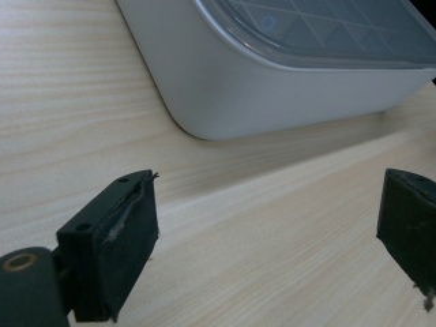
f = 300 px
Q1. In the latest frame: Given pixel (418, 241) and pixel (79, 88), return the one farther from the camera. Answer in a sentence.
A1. Pixel (79, 88) is the farther one.

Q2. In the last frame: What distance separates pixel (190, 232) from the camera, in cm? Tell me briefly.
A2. Close to 16.4 cm.

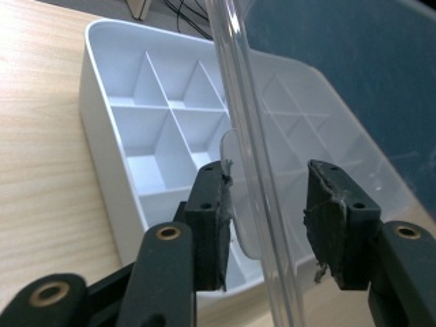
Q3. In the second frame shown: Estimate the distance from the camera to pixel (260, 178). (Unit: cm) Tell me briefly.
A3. Depth: 9.0 cm.

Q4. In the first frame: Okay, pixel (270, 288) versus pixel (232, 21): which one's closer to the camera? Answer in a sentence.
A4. Pixel (232, 21) is closer.

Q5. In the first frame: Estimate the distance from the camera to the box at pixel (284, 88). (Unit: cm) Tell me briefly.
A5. Approximately 15.8 cm.

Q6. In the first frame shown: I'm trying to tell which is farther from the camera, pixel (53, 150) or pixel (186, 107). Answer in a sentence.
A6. The more distant is pixel (186, 107).

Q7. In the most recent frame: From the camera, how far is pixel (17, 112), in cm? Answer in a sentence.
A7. Its depth is about 25.4 cm.

